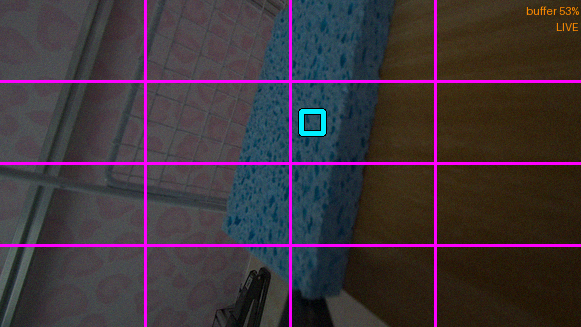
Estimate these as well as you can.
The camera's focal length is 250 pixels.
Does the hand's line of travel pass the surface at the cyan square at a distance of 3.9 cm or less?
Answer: No
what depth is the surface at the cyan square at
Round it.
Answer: About 9 cm
